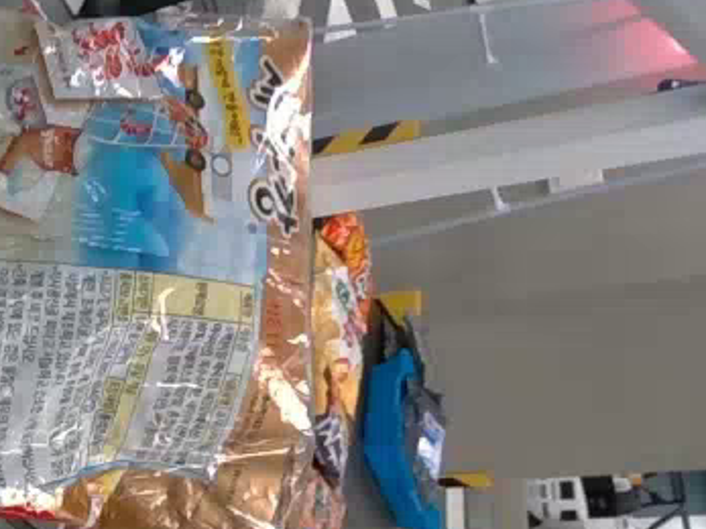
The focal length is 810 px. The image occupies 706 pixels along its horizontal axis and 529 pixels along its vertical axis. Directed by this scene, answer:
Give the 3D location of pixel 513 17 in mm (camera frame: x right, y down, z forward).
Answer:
(414, -645, 2113)

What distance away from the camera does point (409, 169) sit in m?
0.267

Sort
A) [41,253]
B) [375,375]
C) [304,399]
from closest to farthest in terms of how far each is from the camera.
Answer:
[41,253] → [304,399] → [375,375]

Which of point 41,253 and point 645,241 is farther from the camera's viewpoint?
point 645,241

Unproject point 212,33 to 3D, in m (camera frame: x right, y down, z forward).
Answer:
(-0.043, -0.070, 0.238)

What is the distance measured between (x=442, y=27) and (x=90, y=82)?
2071 millimetres

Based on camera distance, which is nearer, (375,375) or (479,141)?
(479,141)

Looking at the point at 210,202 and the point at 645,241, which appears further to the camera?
the point at 645,241

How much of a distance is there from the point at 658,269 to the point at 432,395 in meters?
0.517

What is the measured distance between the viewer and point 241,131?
227mm

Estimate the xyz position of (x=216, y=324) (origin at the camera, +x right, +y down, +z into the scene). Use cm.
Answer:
(-3.6, 1.6, 21.1)

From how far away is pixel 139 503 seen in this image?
0.220 metres

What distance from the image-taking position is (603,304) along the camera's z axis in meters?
1.708

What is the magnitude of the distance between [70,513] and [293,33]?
0.161 m

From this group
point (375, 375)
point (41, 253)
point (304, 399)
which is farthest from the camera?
point (375, 375)

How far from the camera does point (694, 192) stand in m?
1.649

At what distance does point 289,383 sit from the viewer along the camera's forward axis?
230mm

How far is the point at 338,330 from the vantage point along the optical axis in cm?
120.9

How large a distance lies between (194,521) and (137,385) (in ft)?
0.154

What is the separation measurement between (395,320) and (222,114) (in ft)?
4.853

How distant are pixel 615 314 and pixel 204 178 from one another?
5.340 ft

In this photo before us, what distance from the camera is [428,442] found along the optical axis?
1567 mm

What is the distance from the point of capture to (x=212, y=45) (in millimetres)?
234
